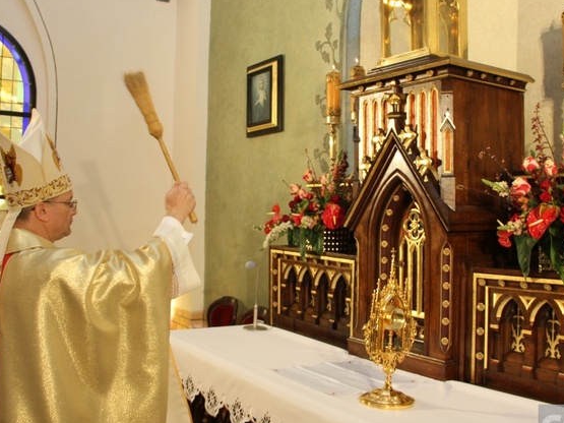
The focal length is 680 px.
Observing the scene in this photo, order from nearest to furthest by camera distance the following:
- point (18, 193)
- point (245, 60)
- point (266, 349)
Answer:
point (18, 193) → point (266, 349) → point (245, 60)

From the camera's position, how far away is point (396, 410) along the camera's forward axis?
2.22 meters

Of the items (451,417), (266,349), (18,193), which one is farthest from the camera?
(266,349)

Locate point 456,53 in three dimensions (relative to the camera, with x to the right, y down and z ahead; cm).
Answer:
(77, -70, 295)

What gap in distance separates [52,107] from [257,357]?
4.81 metres

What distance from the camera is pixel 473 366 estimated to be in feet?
8.47

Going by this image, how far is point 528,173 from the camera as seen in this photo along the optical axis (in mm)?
2608

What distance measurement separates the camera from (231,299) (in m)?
5.88

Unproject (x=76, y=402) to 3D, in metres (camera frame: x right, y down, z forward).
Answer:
(-0.72, 0.67, 2.40)

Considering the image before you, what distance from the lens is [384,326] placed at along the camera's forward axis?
238cm

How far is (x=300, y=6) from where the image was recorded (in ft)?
17.6

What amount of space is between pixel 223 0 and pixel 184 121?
4.29ft

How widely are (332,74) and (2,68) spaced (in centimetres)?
437

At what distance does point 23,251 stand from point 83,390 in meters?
0.54

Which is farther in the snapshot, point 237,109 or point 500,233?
point 237,109

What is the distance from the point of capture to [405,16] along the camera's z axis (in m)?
3.03

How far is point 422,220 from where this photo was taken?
2.79 metres

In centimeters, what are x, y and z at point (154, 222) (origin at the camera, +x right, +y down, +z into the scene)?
(-139, 12, 742)

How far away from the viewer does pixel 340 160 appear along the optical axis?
3887mm

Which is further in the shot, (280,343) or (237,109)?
(237,109)

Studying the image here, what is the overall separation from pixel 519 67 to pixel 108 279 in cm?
231

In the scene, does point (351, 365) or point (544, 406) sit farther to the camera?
point (351, 365)

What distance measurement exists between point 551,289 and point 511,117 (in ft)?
2.98
